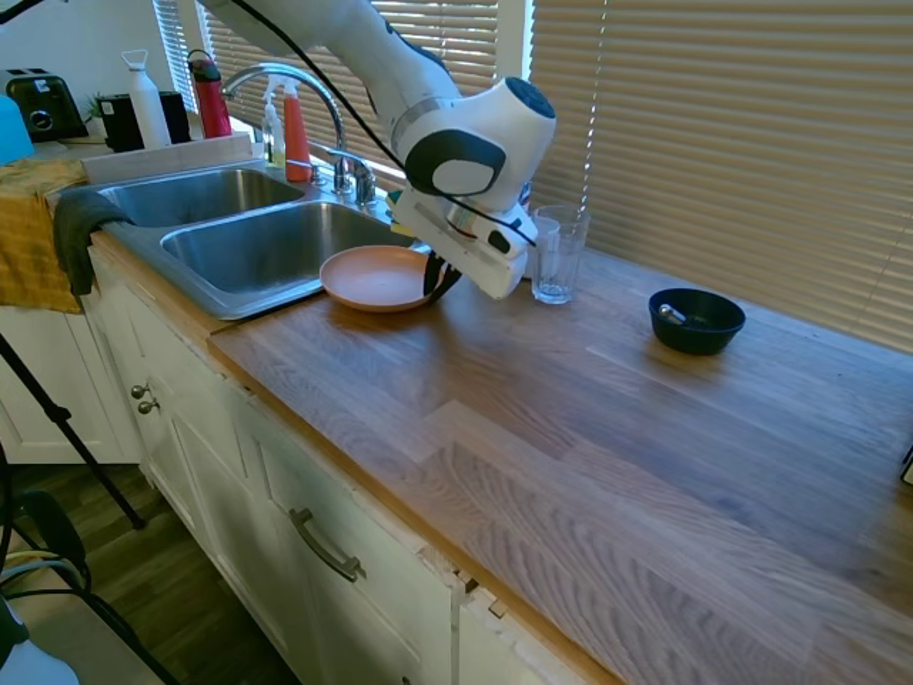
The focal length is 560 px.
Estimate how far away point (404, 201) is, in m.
0.757
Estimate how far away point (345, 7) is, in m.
0.428
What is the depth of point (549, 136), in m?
0.614
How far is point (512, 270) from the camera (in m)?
0.706
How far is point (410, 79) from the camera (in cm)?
59.8
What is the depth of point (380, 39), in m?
0.567
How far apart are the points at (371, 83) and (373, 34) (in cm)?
5.8
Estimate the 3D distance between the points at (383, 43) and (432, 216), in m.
0.225
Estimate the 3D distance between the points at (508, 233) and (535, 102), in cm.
15.5
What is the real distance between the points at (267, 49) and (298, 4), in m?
0.053
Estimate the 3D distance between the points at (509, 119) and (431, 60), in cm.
12.4
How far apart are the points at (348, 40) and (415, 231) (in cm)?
26.8
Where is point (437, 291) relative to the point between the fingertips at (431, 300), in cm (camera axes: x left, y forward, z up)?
-1.0, -3.2, 1.0
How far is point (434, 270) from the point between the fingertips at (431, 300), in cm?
6.4
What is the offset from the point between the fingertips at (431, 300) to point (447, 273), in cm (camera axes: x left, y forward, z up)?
-2.5, -6.1, 3.3
